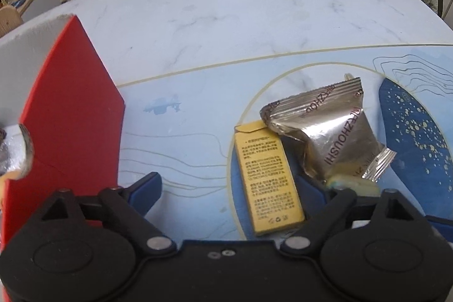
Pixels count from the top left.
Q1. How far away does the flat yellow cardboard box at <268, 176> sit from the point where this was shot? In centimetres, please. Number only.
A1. 14.0

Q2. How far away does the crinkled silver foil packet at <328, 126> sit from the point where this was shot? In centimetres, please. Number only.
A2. 14.4

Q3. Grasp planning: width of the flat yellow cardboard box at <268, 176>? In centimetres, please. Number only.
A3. 3.0

